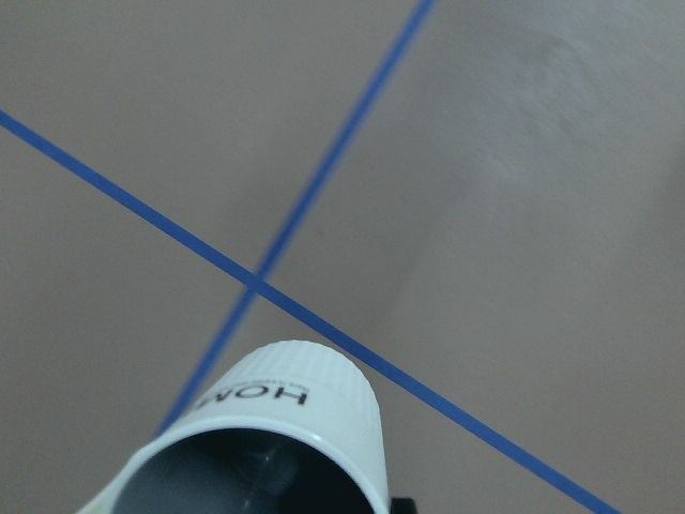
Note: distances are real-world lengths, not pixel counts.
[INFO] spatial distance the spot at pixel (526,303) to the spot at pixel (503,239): 4.8 cm.
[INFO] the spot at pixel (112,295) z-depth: 36.8 cm.
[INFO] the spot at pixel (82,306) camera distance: 36.9 cm.
